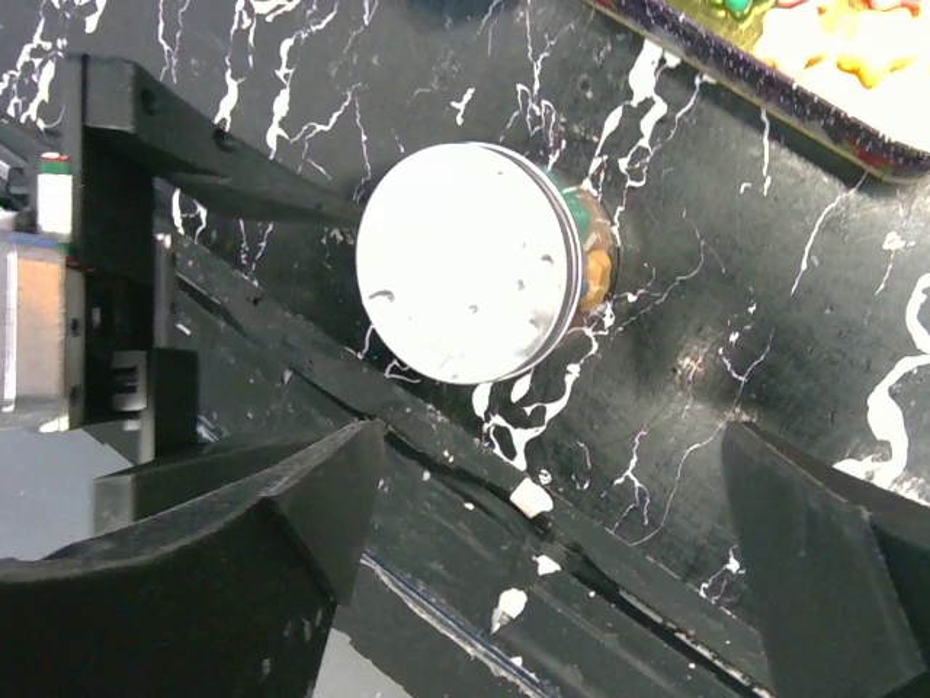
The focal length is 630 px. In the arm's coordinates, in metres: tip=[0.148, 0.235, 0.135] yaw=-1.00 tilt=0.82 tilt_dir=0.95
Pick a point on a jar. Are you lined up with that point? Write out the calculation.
Jar: pixel (487, 250)
Going straight down, the gripper lands at: (659, 366)
Gap right in the picture ≈ -0.046 m
Gap up in the picture ≈ 0.046 m
Picture right, in the arm's axes = (cos(yaw), sin(yaw)) = (cos(-1.00), sin(-1.00)) = (0.540, -0.841)
Picture up, in the arm's axes = (-sin(yaw), cos(yaw)) = (0.841, 0.540)
Move = gap right × picture right + gap up × picture up = -0.046 × (0.540, -0.841) + 0.046 × (0.841, 0.540) = (0.014, 0.064) m
New position = tip + move = (0.148, 0.235) + (0.014, 0.064) = (0.162, 0.299) m
Length of the move = √(0.014² + 0.064²) = 0.066 m
Lined up (within 0.02 m)? 0.066 ≥ 0.02, so no
